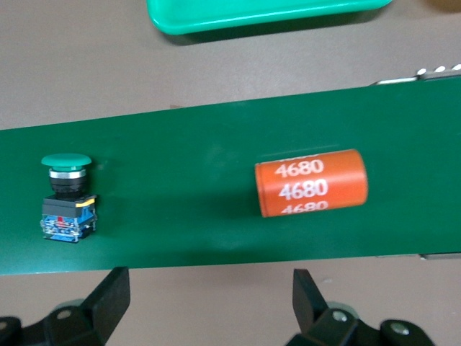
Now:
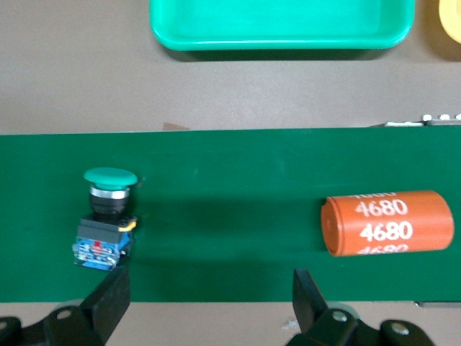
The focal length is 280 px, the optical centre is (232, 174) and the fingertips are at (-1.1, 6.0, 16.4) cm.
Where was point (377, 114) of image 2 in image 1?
[375, 76]
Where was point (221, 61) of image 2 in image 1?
[218, 41]
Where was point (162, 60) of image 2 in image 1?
[163, 46]
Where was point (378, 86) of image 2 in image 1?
[375, 48]
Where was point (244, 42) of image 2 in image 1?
[236, 19]
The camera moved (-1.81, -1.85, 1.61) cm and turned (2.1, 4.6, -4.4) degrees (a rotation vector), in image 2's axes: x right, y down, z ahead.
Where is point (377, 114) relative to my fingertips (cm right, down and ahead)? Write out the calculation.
Same point in image 1: (375, 76)
Lens distortion: small
With the camera's turn undone = (375, 76) rotated by (-2.1, -4.6, 4.4) degrees = (353, 101)
Shift in x = 353 - 377 = -24 px
Pixels from centre = 353 - 232 = 121 px
Depth = (focal length * move right - pixels from centre * move ahead) / shift = (280 * (-1.81) - 121 * 1.61) / (-24) = (-506.8 - 194.81) / (-24) = -701.61 / (-24) = 29.2 cm
Right of the camera ≈ 15.3 cm
Down from the camera ≈ -6.3 cm
Offset = (right, down, depth) - fingertips = (15.3, -6.3, 29.2) - (-1.1, 6.0, 16.4) = (16.4, -12.3, 12.8) cm
Would the fingertips close on that exact spot? no
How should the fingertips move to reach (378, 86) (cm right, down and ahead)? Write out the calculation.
Same point in image 1: (375, 48)
Lens distortion: small
With the camera's turn undone = (375, 48) rotated by (-2.1, -4.6, 4.4) degrees = (354, 74)
Shift in x = 354 - 378 = -24 px
Pixels from centre = 354 - 232 = 122 px
Depth = (focal length * move right - pixels from centre * move ahead) / shift = (280 * (-1.81) - 122 * 1.61) / (-24) = (-506.8 - 196.42) / (-24) = -703.22 / (-24) = 29.3 cm
Right of the camera ≈ 15.5 cm
Down from the camera ≈ -9.3 cm
Offset = (right, down, depth) - fingertips = (15.5, -9.3, 29.3) - (-1.1, 6.0, 16.4) = (16.6, -15.3, 12.9) cm
Would the fingertips close on that exact spot? no
